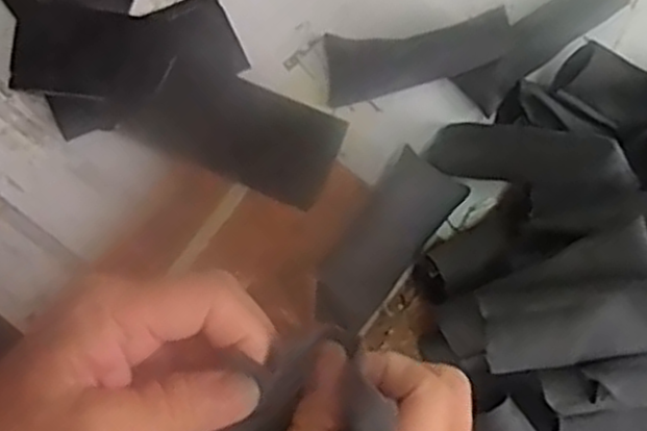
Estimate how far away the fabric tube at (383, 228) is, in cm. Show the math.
Opposite edges: (437, 169), (319, 320)
Actual size ≈ 10.6 cm
Size in pixels = √((437 − 319)² + (320 − 169)²) = 192 px
Focal length ≈ 790 px
Distance = focal length × actual size ÷ size in pixels = 790 × 10.6 ÷ 192 = 43.6 cm
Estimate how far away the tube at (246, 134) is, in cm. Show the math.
Opposite edges: (153, 93), (330, 170)
Actual size ≈ 11.1 cm
Size in pixels = √((330 − 153)² + (170 − 93)²) = 193 px
Distance = focal length × actual size ÷ size in pixels = 790 × 11.1 ÷ 193 = 45.4 cm
